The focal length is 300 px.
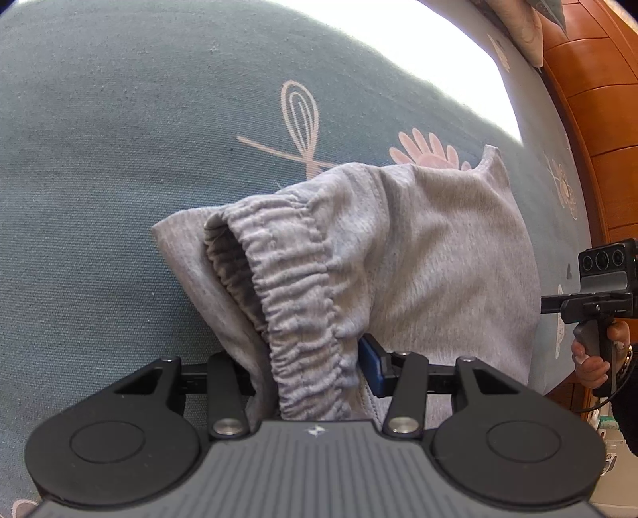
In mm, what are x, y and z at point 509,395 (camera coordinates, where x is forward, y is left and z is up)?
(62, -52, -34)

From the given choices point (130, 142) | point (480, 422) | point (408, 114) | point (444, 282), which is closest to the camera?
point (480, 422)

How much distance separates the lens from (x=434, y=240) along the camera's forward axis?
15.9 centimetres

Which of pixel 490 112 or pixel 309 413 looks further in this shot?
pixel 490 112

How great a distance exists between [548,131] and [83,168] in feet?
3.014

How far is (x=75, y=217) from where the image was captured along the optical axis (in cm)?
10.7

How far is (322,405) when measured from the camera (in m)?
0.100

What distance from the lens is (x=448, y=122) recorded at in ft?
0.859

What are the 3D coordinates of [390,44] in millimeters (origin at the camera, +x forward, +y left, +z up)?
(237, -78, 235)

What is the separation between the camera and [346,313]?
0.359ft

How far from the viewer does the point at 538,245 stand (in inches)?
13.58

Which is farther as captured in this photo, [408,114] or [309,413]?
[408,114]

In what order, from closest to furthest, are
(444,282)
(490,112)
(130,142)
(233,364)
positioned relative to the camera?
(233,364) < (130,142) < (444,282) < (490,112)

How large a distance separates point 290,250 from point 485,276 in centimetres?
15.1

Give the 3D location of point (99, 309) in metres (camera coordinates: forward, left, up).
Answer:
(0.111, 0.101, -0.019)

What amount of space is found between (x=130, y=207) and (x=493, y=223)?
0.235 m

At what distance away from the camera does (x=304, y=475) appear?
0.046 metres

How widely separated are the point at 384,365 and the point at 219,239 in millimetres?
73

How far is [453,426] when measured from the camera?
0.055 metres

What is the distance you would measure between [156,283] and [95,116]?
0.100 metres

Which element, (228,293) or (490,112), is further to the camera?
(490,112)

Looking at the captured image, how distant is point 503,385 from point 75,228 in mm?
182

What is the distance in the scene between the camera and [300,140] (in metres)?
0.168
